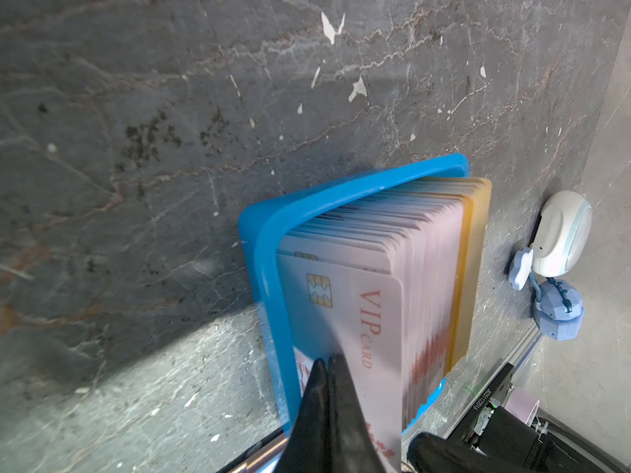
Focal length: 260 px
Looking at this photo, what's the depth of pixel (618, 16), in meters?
The camera is 0.297 meters from pixel (618, 16).

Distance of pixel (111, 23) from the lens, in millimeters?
About 65 millimeters from the camera.

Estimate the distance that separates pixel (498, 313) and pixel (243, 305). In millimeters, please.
Somewhere around 340 millimeters.

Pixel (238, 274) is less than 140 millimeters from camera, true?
yep

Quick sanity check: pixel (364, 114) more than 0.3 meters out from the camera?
nope

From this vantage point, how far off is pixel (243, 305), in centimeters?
Depth: 10.9 centimeters.

